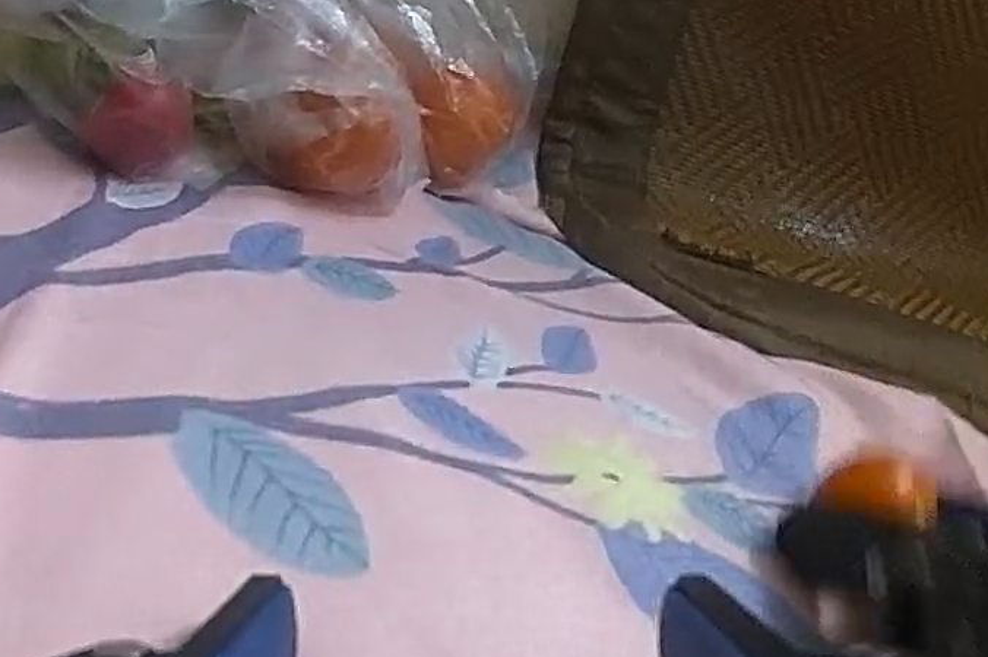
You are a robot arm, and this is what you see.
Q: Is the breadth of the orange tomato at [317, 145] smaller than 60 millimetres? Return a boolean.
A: true
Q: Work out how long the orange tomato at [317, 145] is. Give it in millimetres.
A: 44 millimetres
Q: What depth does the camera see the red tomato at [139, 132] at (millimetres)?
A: 260 millimetres
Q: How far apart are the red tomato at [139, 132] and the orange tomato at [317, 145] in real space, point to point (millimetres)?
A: 48 millimetres
